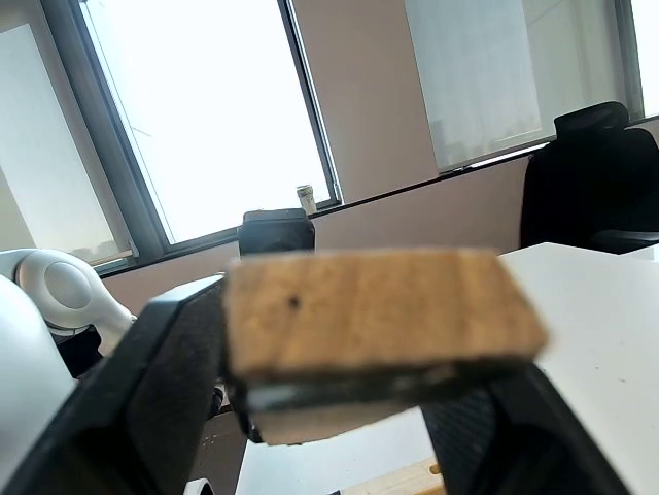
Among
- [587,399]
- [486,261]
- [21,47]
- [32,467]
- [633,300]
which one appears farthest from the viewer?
[21,47]

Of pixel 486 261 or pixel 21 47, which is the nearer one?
pixel 486 261

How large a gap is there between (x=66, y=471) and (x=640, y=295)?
696 millimetres

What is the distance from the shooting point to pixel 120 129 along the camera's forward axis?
1352mm

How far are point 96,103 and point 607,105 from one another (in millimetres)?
2080

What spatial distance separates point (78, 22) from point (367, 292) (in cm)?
184.3

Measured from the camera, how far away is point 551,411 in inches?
2.06

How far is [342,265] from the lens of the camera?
62mm

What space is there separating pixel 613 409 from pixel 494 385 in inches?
15.35

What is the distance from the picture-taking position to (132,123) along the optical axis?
139.0cm

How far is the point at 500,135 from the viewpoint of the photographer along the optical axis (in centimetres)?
151.2

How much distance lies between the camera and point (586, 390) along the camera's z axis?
0.352 m

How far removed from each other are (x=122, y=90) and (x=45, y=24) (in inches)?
14.25

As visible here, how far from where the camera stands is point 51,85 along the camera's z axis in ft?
4.192

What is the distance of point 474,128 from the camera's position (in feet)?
4.910

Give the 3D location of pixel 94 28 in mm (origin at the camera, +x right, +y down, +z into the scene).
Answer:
(-975, -1001, 1301)

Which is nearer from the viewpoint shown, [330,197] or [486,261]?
[486,261]

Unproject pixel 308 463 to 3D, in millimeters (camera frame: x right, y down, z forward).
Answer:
(-19, 232, 367)

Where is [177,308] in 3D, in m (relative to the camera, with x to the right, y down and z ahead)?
(-0.035, 0.010, 0.074)

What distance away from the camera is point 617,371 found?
1.189ft

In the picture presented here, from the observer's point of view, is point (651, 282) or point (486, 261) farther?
point (651, 282)

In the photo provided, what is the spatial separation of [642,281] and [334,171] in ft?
3.751

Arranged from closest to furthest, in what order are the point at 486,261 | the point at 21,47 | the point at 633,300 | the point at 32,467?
the point at 32,467, the point at 486,261, the point at 633,300, the point at 21,47
